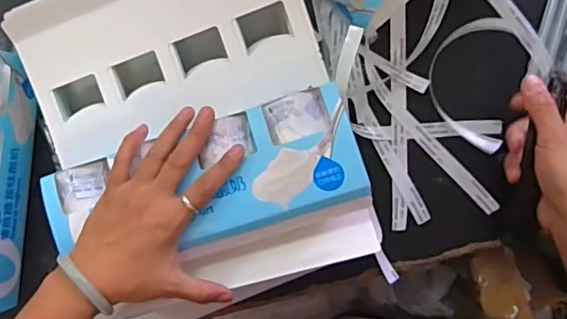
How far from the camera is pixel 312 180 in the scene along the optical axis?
0.414 metres

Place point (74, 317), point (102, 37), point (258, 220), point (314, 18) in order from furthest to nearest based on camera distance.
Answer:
point (314, 18) → point (102, 37) → point (258, 220) → point (74, 317)

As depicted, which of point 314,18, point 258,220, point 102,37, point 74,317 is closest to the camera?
point 74,317

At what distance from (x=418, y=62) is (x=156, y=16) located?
0.256 m

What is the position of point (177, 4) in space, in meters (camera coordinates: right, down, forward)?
(-0.100, -0.144, 0.465)

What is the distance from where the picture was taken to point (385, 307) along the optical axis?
23.15 inches

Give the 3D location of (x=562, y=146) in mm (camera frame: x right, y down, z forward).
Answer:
(220, -10, 425)

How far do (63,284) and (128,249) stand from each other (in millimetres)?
55

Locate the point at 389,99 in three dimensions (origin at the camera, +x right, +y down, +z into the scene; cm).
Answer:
(10.3, -6.0, 51.3)

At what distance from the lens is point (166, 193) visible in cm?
40.8

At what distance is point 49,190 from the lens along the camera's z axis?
430 mm

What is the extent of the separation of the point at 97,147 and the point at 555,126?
1.307 feet

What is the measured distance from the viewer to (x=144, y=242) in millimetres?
393

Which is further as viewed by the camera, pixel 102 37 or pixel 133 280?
pixel 102 37

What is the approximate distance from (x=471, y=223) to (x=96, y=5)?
1.364 feet

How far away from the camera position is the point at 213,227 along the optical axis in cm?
42.2

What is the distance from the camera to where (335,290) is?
589 mm

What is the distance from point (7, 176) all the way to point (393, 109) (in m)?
0.399

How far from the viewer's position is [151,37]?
472 millimetres

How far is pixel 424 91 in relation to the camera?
1.658 feet

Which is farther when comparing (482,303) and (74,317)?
(482,303)

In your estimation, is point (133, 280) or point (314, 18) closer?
point (133, 280)

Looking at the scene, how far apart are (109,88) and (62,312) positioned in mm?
214
